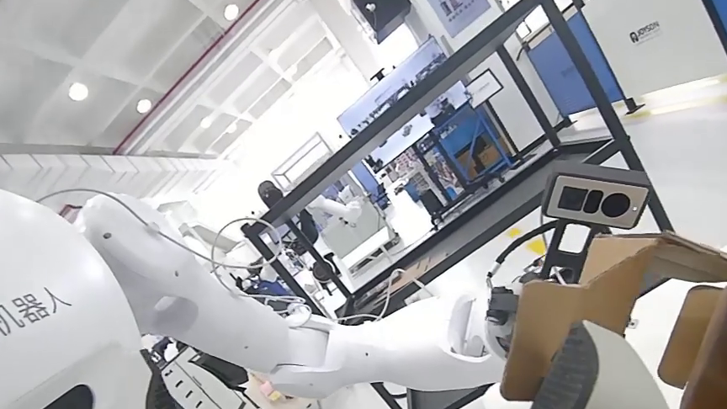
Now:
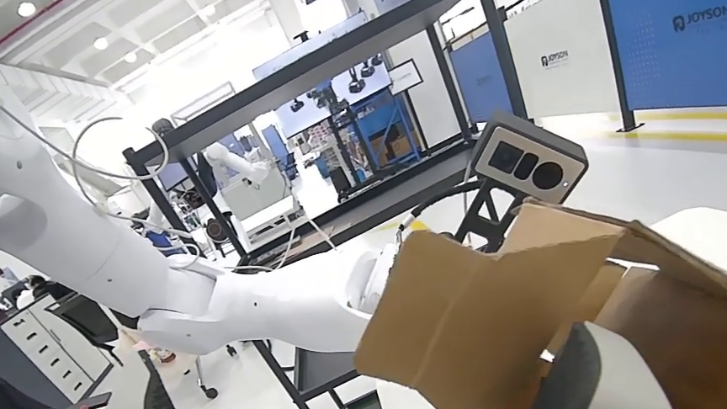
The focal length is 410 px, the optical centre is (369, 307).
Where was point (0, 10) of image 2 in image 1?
[123, 111]
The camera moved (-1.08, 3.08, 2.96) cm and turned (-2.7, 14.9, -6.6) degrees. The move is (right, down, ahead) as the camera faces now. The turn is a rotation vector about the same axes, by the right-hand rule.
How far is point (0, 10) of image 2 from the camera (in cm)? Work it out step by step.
Match in image 1: (123, 111)
Lens distortion: too large to triangulate
Depth by eye ≈ 369.6 cm
